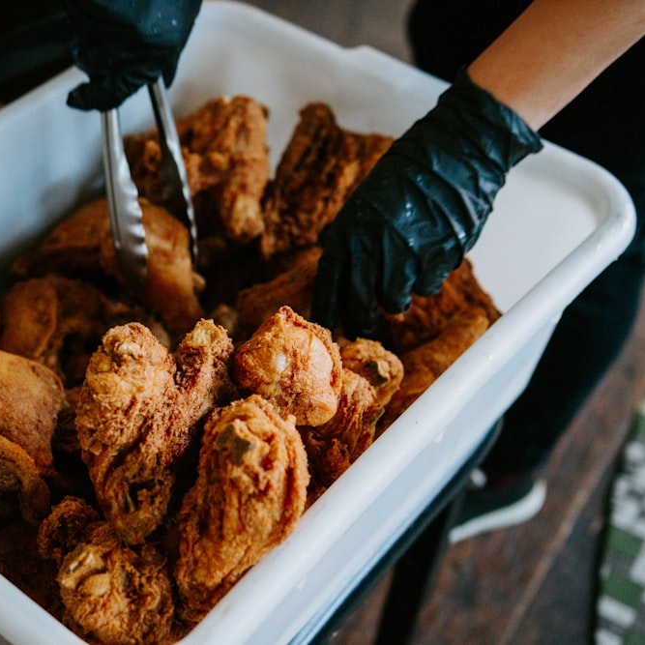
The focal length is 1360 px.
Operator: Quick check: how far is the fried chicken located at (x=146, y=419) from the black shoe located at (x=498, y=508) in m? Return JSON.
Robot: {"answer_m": 0.699}
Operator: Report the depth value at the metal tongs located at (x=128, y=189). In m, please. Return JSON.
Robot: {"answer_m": 0.928}
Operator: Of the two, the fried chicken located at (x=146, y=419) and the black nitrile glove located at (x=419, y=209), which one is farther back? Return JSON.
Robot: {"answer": "black nitrile glove"}
